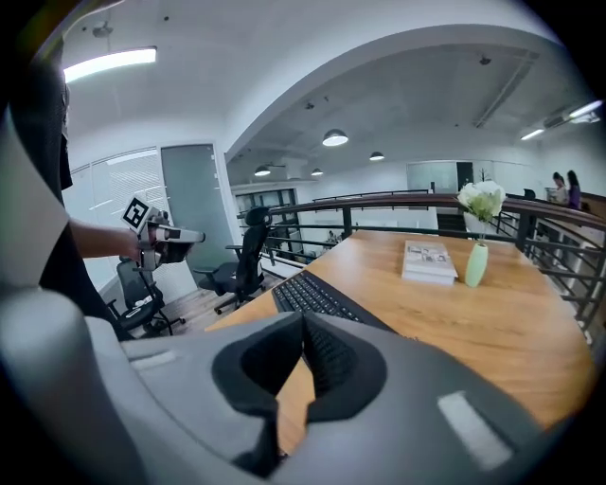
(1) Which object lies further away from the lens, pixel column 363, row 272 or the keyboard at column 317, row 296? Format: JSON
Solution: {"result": "pixel column 363, row 272"}
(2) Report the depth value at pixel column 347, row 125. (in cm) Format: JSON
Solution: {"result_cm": 386.1}
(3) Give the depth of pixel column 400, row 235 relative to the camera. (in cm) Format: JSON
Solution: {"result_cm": 75.6}
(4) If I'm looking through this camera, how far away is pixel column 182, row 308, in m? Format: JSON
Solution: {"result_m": 1.605}
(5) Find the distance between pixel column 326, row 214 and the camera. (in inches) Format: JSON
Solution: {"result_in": 238.9}
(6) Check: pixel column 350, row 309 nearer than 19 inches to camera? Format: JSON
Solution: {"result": true}
